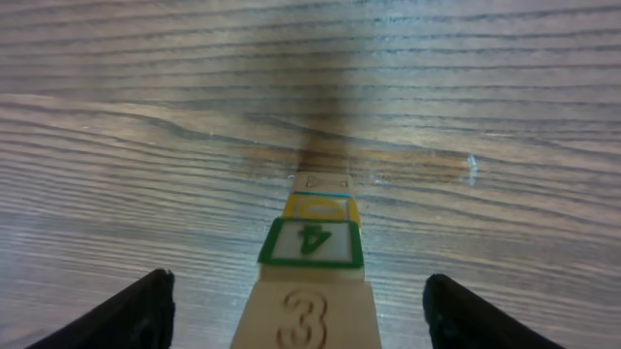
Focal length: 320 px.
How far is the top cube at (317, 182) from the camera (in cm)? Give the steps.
Actual size ~ 3.0 cm
Edges: (294, 181), (353, 186)
Size in the image = sqrt((353 - 294)**2 + (186 - 181)**2) = 59 px
Depth = focal length * actual size / size in the image = 320 * 3.0 / 59 = 16.3 cm
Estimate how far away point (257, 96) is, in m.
0.160
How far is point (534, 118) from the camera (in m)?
0.152
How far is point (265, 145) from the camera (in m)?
0.167
